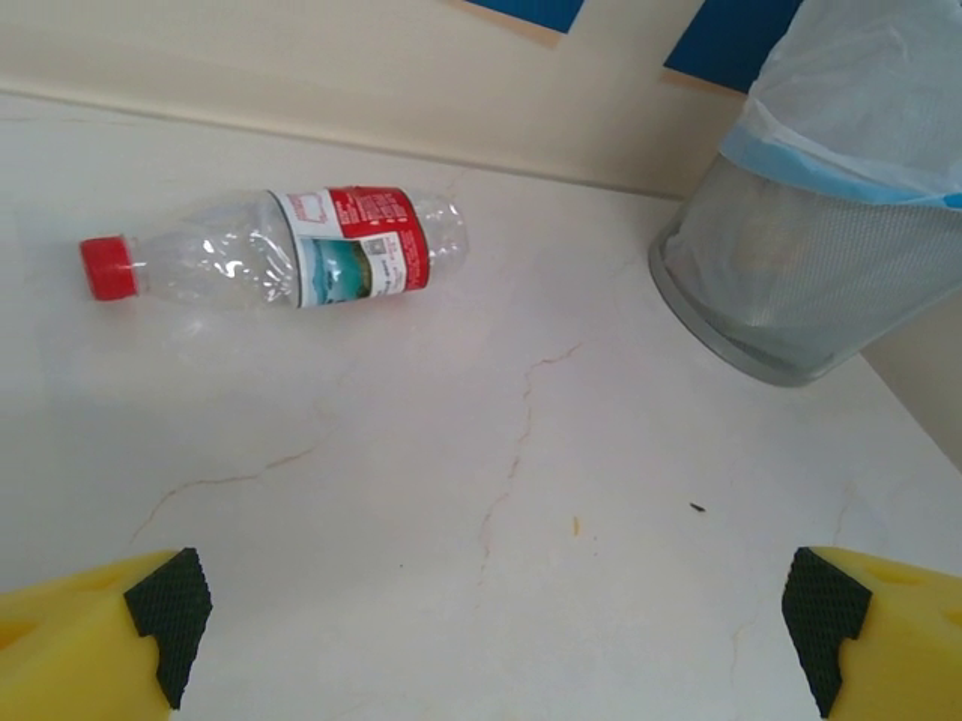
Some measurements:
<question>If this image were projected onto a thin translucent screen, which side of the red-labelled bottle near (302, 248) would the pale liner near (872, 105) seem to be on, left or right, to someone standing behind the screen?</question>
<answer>Left</answer>
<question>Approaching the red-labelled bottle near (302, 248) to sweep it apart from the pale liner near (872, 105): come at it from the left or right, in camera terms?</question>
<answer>Right</answer>
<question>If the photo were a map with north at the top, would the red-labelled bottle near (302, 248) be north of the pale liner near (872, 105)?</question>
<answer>No</answer>
